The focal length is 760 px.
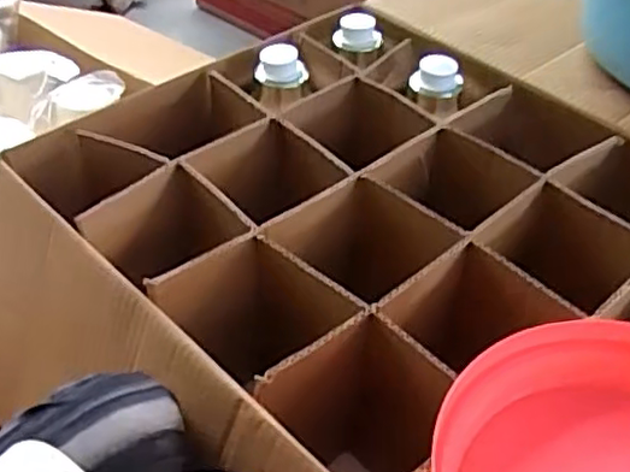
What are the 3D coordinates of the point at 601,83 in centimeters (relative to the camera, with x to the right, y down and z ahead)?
(29.1, -15.4, 79.1)

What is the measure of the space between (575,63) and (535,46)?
0.413 feet

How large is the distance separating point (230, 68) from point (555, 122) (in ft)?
1.088

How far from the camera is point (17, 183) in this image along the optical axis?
2.088ft

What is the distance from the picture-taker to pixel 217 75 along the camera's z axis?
0.780 metres

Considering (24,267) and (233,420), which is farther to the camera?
(24,267)

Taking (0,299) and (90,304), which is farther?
(0,299)

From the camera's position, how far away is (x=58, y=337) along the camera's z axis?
0.606 metres

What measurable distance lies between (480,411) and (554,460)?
52mm

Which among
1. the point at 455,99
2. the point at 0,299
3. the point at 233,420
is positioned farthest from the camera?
the point at 455,99

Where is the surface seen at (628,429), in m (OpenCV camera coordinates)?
(0.191, 0.119, 0.471)

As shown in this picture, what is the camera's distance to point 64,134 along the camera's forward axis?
26.89 inches

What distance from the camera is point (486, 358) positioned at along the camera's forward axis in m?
0.462

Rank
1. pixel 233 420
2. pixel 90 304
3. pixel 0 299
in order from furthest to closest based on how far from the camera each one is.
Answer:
pixel 0 299, pixel 90 304, pixel 233 420

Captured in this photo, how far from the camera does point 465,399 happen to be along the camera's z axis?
45.3 centimetres

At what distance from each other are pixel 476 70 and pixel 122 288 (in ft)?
1.445

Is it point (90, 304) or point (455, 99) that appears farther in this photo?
point (455, 99)

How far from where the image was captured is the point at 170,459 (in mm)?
439

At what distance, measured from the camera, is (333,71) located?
0.830 metres

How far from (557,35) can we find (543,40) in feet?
0.058

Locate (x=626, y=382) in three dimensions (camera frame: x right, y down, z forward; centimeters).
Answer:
(19.7, 9.3, 48.7)

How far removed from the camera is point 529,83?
2.631 feet

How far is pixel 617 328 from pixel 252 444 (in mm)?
242
